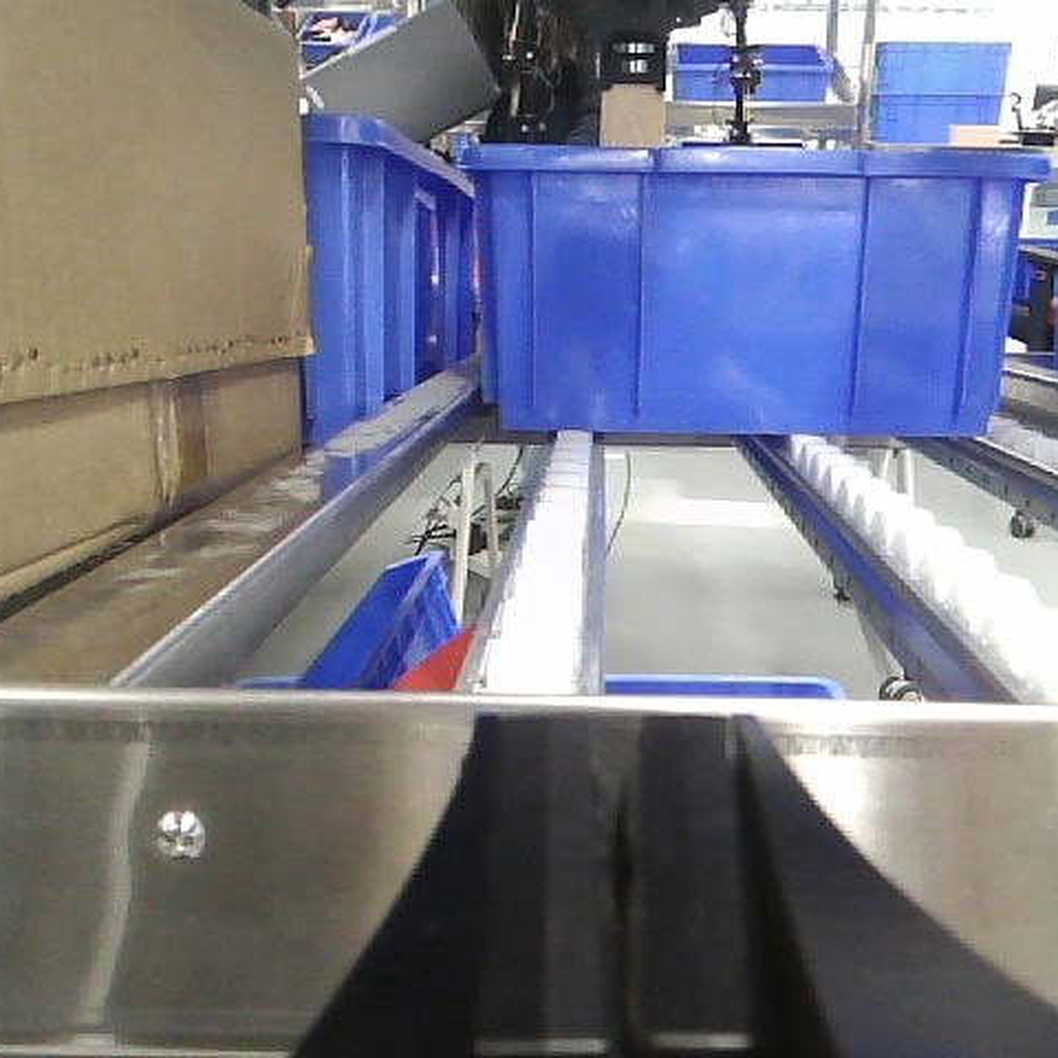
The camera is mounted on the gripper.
**Question:** What's the large blue plastic crate's width? [centimetres] Roughly is fine.
**Answer:** 18

**Question:** real length of the large blue plastic crate? [centimetres] Roughly is fine.
**Answer:** 33

**Question:** From the camera, how far is the large blue plastic crate? [centimetres] Roughly is fine.
**Answer:** 67

